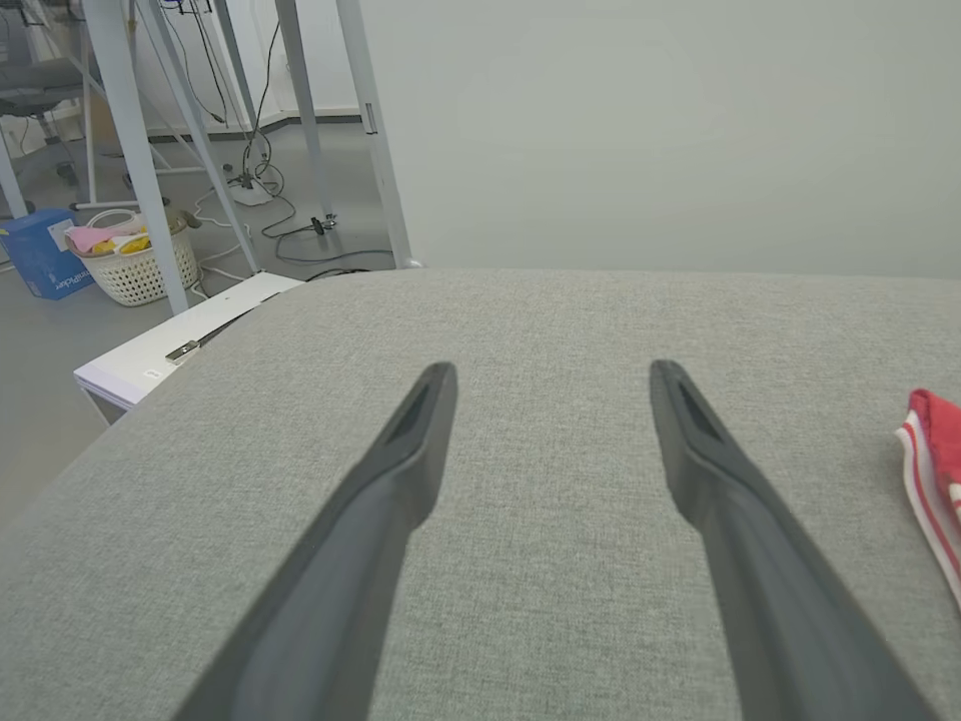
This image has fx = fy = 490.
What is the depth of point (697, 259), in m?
0.640
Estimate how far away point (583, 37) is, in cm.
52.0
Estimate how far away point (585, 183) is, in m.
0.613
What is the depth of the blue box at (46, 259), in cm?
124.7
